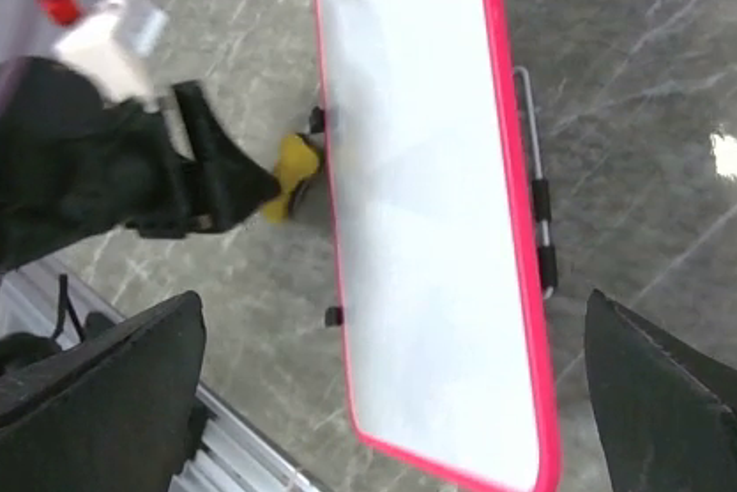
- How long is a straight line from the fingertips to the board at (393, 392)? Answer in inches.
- approx 9.5 in
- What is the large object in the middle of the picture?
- It looks like a white board or panel with rounded corners and a bright pink-red edge.
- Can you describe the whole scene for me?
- A white panel with a pinkish-red rim lies across the middle of a grey veined surface, with a bent metal rod along its right side. On the left, a blurry black arm or tool points toward a small yellow object. Dark gripper fingers reach in from the lower left and lower right.
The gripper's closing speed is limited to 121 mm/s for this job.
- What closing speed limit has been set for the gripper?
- 121 mm/s
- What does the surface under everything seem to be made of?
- Grey marble or marble-look material
